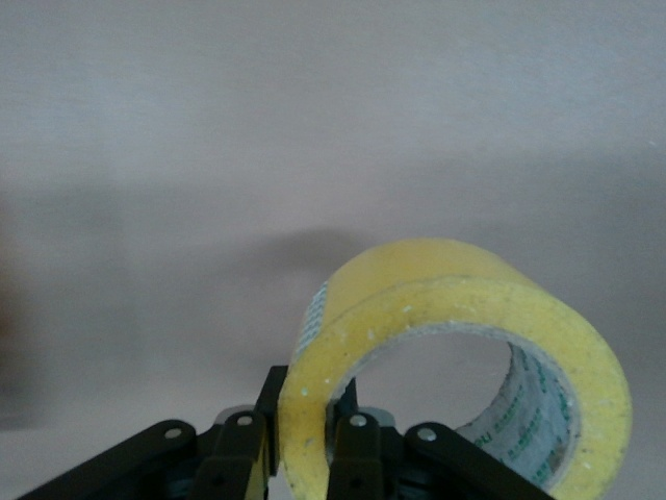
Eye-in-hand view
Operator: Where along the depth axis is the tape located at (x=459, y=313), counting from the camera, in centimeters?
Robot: Approximately 12 cm.
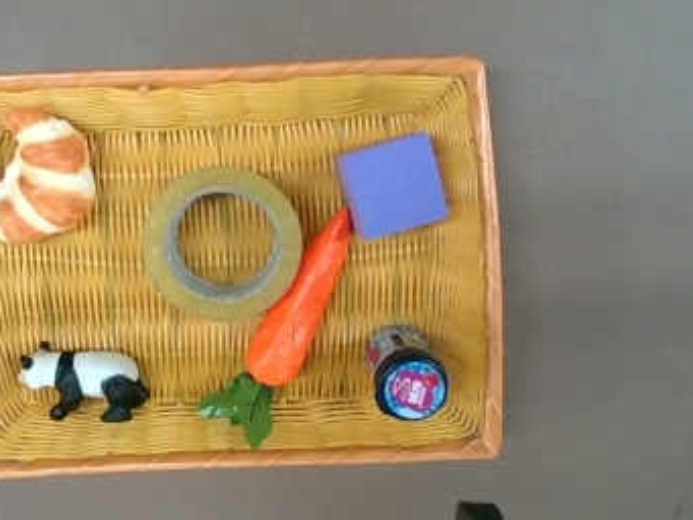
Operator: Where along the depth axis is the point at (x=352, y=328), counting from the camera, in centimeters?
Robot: Approximately 61 cm.
